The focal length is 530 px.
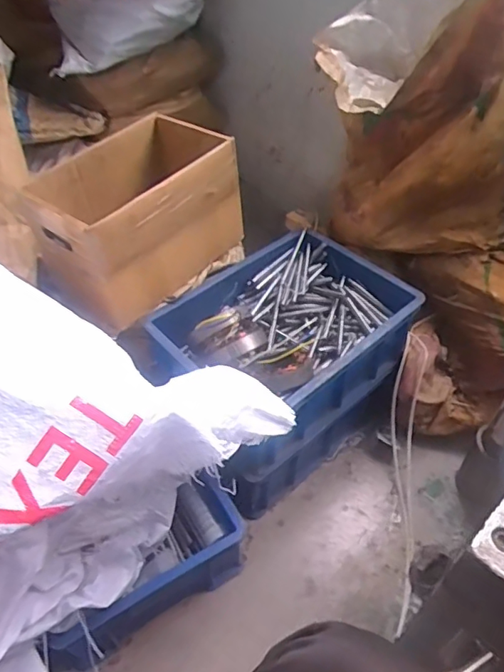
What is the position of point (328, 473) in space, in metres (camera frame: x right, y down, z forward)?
(0.147, 0.265, 1.026)

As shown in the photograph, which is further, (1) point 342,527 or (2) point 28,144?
(2) point 28,144

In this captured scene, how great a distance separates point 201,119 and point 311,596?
1230 millimetres

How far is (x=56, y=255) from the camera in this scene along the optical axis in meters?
0.890

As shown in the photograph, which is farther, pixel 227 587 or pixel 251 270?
pixel 251 270

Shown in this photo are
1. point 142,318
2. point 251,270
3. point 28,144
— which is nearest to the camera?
point 142,318

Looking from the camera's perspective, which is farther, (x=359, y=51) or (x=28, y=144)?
(x=28, y=144)

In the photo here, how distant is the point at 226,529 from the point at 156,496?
0.123 metres

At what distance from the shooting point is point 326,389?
83.3 cm

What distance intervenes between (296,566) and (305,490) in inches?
5.87

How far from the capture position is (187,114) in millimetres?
1419

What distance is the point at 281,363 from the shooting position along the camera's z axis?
0.823 m

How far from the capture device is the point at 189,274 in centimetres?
94.3

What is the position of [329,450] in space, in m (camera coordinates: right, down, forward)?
(0.153, 0.224, 1.044)

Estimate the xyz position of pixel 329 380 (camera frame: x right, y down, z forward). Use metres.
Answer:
(0.119, 0.069, 0.825)

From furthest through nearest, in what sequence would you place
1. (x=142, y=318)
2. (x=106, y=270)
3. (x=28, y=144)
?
(x=28, y=144), (x=142, y=318), (x=106, y=270)

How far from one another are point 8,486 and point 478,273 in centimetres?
86.1

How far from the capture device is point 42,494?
18.17 inches

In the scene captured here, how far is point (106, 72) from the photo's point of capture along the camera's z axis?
1.287 m

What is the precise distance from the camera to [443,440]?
1.053 m

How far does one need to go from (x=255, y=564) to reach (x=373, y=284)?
0.548 m

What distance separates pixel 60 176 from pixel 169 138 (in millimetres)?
201

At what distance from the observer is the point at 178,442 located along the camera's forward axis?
1.817 ft
